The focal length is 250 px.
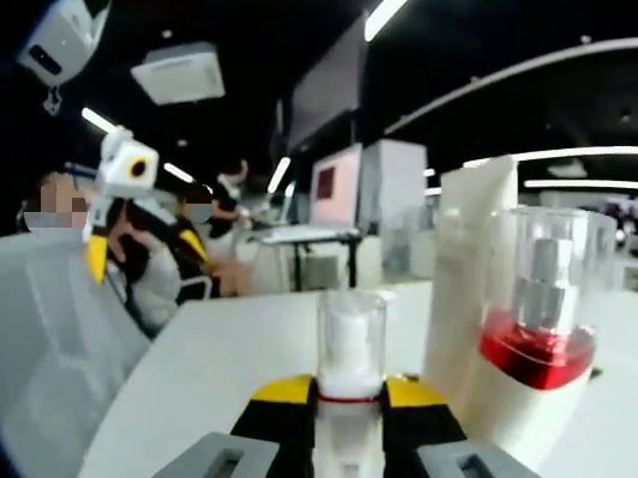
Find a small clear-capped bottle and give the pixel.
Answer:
(349, 375)

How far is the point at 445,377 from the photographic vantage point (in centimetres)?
9.7

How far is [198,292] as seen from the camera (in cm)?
144.8

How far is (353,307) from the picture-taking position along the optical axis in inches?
3.69

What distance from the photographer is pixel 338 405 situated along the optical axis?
0.09 metres

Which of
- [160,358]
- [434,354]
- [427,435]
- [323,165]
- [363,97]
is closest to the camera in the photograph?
[427,435]

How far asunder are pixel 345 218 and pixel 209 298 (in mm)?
1181

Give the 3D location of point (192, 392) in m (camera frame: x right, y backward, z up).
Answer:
(-0.133, -0.199, -0.148)

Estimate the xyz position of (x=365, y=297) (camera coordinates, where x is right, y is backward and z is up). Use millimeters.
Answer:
(19, -101, -24)

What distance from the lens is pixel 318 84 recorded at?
784 millimetres

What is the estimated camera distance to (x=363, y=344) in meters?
0.09

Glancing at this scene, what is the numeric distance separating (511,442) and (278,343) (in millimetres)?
311

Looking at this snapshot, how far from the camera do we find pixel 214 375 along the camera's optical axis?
234 mm

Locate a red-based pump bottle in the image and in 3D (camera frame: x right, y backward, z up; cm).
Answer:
(536, 351), at (5.7, -4.4, -2.9)

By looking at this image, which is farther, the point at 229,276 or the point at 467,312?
the point at 229,276

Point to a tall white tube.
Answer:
[470, 261]

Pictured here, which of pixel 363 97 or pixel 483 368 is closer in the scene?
pixel 483 368

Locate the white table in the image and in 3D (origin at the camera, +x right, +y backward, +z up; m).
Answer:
[216,357], at (-0.132, -0.274, -0.143)

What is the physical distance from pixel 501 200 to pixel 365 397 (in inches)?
3.66

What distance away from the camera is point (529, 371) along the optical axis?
0.141 feet

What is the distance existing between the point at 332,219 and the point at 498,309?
0.74 metres
